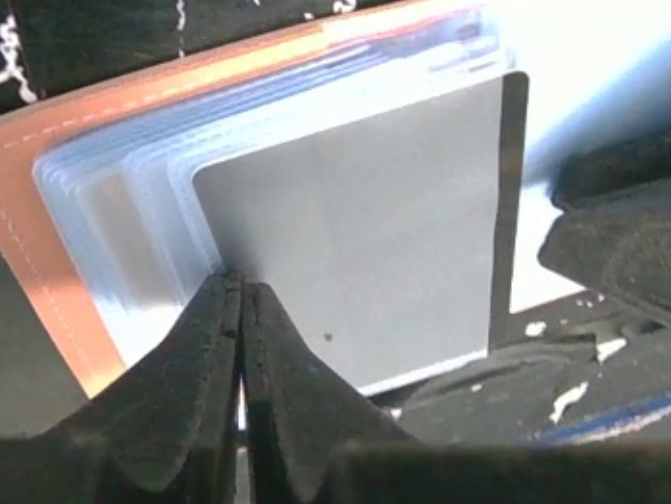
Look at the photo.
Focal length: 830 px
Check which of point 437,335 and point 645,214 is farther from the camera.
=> Point 437,335.
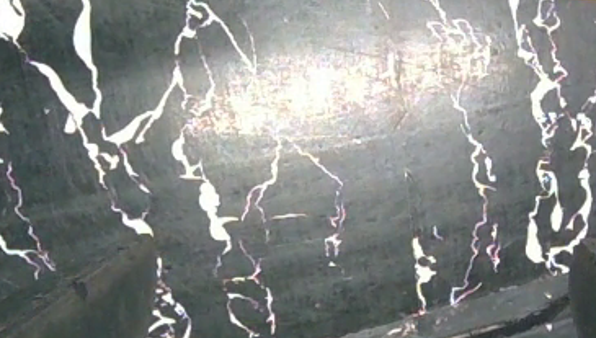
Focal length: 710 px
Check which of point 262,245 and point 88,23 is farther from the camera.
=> Point 262,245.
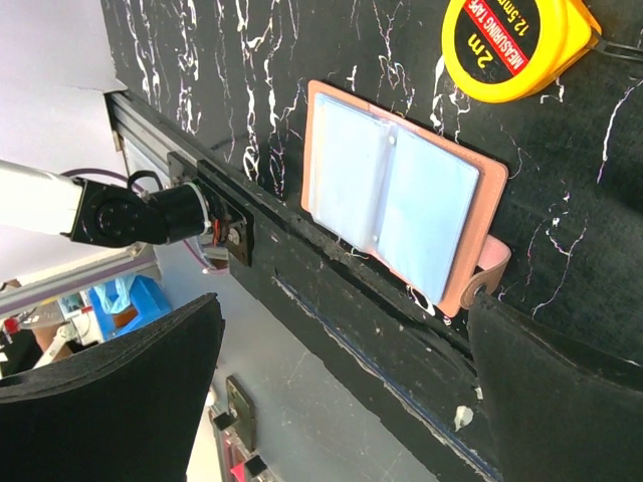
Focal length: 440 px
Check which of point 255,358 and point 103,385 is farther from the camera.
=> Point 255,358.
